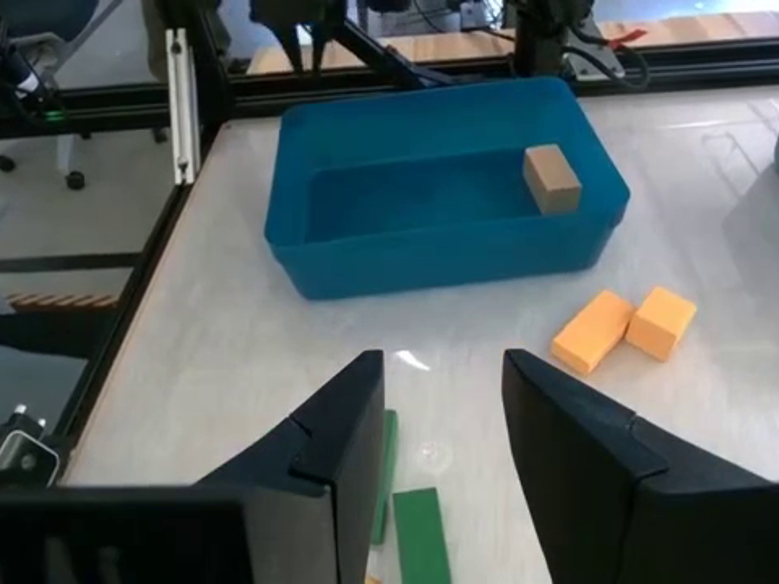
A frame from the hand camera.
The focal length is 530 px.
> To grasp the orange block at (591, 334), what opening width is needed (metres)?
about 0.03m
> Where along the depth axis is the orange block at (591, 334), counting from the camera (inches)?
about 14in
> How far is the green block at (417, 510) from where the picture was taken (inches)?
about 11in
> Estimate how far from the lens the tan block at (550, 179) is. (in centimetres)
about 43cm
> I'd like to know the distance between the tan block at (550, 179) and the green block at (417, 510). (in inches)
about 11in
